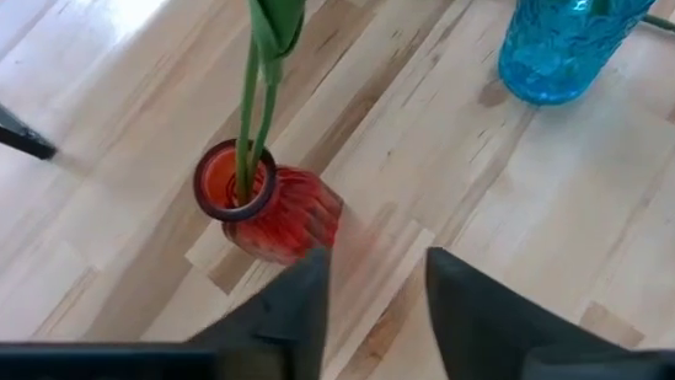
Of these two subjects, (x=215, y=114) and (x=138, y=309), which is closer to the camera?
(x=138, y=309)

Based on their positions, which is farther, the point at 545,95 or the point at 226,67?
the point at 226,67

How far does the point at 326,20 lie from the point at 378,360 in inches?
9.95

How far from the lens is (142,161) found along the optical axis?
309mm

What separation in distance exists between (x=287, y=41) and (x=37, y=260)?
301 millimetres

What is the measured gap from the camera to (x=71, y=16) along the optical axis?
1.203 ft

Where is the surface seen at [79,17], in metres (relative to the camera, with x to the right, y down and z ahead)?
(-0.233, -0.155, 0.365)

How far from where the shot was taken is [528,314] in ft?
0.222

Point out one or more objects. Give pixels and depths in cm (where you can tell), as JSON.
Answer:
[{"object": "green stem", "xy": [245, 118]}, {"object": "vase", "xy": [263, 207], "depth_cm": 17.1}]

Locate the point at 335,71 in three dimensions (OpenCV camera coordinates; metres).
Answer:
(-0.002, -0.089, 0.302)

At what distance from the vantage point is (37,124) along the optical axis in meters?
0.337

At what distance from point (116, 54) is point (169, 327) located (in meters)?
0.235

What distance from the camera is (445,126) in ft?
0.901

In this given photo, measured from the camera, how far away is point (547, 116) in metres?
0.264

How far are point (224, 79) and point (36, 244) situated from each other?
0.190 metres

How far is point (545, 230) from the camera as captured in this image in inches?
9.56

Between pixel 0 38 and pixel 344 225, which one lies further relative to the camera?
pixel 0 38

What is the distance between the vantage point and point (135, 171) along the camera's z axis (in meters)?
0.307
